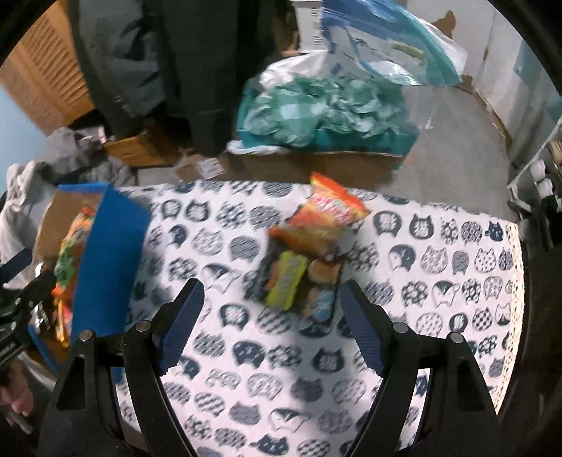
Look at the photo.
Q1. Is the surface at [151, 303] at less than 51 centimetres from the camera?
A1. Yep.

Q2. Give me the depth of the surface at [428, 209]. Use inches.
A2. 9.2 inches.

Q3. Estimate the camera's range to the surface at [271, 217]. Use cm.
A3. 28.1 centimetres.

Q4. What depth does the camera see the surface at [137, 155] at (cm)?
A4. 77.2 centimetres.

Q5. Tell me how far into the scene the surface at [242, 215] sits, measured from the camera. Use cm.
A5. 28.8 centimetres.

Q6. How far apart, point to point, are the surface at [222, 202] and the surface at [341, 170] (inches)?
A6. 10.8 inches.

